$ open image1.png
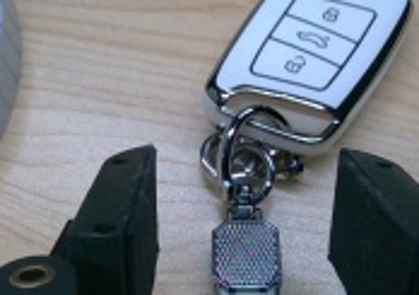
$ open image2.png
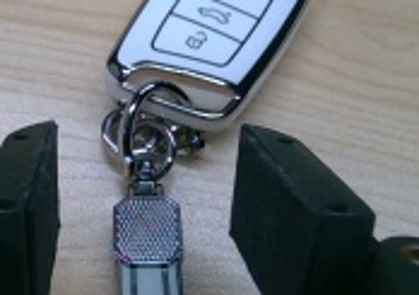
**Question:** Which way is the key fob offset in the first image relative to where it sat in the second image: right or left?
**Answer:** right

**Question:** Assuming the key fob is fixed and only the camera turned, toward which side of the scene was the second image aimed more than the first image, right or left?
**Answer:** right

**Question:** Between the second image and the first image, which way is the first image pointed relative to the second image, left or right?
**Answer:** left

